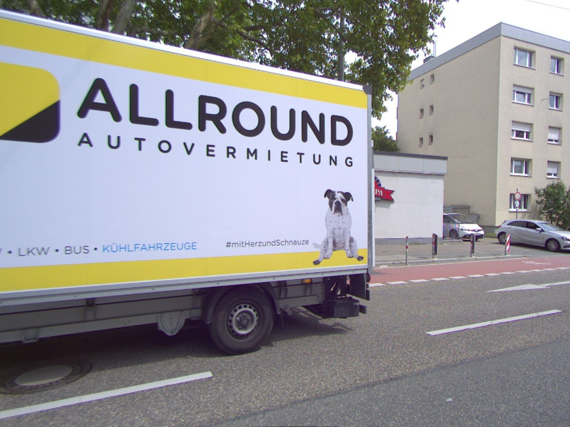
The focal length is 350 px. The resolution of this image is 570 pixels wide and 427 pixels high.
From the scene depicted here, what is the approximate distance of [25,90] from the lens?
2.99m

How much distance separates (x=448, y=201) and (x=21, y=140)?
32.5m

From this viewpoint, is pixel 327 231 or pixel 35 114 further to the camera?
pixel 327 231

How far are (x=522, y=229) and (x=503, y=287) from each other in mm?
13693

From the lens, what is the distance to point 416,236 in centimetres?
1796

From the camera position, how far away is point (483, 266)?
10661 millimetres

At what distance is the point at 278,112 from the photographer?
390cm

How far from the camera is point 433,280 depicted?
26.7 ft

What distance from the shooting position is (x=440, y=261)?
39.1 feet

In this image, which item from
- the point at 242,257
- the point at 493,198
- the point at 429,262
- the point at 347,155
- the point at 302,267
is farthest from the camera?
the point at 493,198

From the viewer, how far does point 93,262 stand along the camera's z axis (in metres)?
3.14

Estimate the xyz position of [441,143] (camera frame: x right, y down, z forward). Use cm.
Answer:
(1436, -610, 3157)

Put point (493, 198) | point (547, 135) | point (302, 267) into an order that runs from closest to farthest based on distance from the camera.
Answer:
point (302, 267) < point (493, 198) < point (547, 135)

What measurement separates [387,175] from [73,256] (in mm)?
3597

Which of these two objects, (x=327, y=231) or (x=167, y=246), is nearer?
(x=167, y=246)

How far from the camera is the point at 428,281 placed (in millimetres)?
7951

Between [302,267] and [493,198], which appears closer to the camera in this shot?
[302,267]

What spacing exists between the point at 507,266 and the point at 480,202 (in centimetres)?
1925

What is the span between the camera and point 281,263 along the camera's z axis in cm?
392

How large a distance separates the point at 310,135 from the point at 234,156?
0.97m

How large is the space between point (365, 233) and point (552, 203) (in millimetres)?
29370

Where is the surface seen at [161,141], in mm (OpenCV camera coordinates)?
(-1167, -655, 3391)

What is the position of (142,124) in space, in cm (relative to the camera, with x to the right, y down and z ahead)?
(-132, -80, 332)
